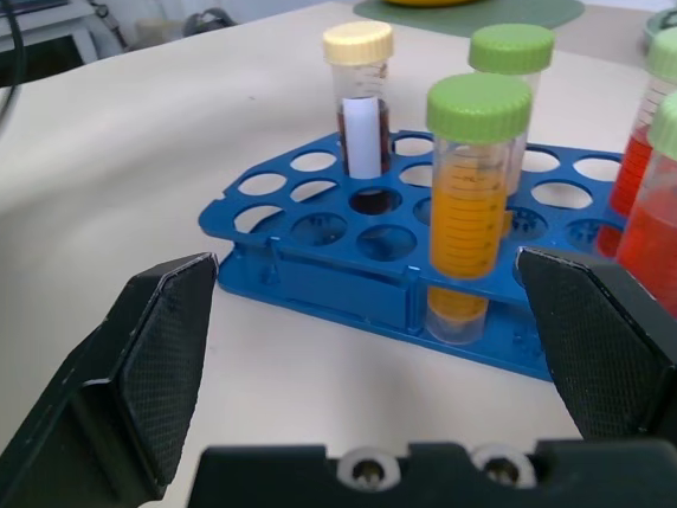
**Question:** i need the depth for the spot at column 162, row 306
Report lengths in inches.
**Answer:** Roughly 2.9in from the viewpoint.

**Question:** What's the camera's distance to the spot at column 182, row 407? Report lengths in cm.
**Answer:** Looks like 7.8cm.

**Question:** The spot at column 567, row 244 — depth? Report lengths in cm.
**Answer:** Approximately 19.7cm.

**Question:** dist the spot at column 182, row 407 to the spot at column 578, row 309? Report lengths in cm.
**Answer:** About 6.9cm.

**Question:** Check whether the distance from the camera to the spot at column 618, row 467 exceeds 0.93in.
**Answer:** Yes

